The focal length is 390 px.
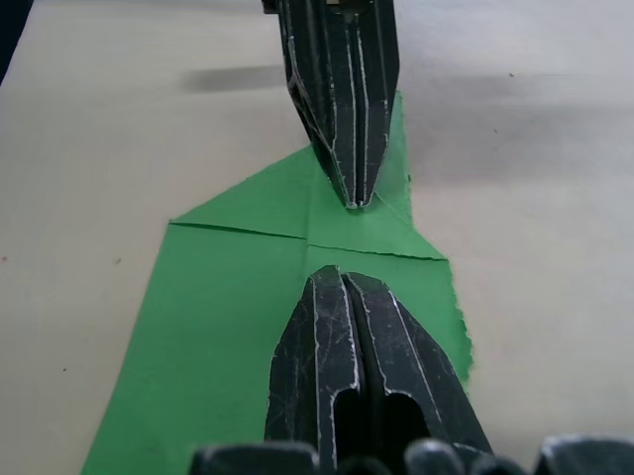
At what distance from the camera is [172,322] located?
0.102 metres

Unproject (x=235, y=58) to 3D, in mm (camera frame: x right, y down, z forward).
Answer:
(-33, -71, 156)

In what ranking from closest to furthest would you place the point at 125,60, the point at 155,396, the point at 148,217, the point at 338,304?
1. the point at 338,304
2. the point at 155,396
3. the point at 148,217
4. the point at 125,60

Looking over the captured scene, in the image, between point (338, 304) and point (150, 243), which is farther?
point (150, 243)

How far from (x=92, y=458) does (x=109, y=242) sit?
55 millimetres

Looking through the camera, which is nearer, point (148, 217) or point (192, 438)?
point (192, 438)

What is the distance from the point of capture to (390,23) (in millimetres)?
113

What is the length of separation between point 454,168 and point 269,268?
7.1 cm

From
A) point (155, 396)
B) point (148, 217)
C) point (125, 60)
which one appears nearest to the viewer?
point (155, 396)

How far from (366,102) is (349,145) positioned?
0.013 meters

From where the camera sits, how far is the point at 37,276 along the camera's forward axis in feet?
0.341

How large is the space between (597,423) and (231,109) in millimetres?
143

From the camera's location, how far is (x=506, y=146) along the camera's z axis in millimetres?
138

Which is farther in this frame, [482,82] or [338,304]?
[482,82]

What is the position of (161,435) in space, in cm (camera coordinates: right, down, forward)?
(-3.6, 4.6, 8.8)

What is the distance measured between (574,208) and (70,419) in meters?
0.155

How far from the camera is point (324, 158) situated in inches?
4.58

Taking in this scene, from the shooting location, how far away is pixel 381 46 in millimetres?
110

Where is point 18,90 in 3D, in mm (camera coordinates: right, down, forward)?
(-110, -53, 140)

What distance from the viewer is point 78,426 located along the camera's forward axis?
3.40 inches

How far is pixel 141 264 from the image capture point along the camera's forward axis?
0.352 ft

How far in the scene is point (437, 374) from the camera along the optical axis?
2.50 inches

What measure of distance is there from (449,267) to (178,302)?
7.7 cm
